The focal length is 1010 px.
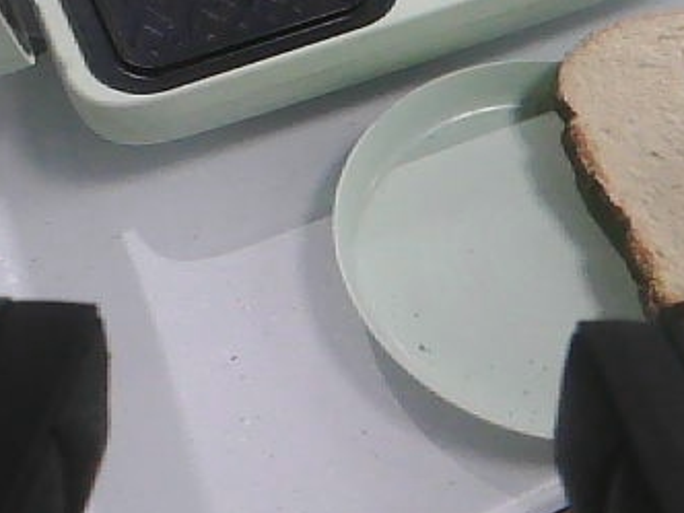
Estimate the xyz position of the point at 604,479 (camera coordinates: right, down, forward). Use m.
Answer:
(0.025, 0.021, 0.101)

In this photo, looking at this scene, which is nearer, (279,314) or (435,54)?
(279,314)

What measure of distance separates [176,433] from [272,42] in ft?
0.527

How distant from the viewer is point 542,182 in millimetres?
445

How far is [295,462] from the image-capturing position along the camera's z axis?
14.83 inches

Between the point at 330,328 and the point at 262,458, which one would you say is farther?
the point at 330,328

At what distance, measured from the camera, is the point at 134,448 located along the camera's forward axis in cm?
38.0

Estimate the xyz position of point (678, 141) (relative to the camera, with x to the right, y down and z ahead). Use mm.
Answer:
(139, -48, 416)

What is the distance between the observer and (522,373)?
0.392 m

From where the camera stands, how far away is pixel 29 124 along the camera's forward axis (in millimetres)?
465

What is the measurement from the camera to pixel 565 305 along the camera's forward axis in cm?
41.1

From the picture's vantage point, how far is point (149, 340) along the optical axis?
40.4 cm

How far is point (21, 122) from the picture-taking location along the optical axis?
46.6 centimetres

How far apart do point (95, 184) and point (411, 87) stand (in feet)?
0.503

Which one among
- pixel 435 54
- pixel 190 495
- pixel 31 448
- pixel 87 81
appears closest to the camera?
pixel 31 448

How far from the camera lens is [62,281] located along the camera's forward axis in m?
0.419

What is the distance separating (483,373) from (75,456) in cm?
30.0

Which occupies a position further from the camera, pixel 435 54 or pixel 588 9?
pixel 588 9

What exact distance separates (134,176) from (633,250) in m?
0.215

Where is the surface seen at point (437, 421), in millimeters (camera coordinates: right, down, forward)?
(36, 61, 385)

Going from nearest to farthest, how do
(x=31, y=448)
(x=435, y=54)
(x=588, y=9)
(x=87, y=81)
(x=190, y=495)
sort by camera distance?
(x=31, y=448)
(x=190, y=495)
(x=87, y=81)
(x=435, y=54)
(x=588, y=9)

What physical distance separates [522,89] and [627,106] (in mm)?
55

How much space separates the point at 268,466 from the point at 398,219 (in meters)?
0.117
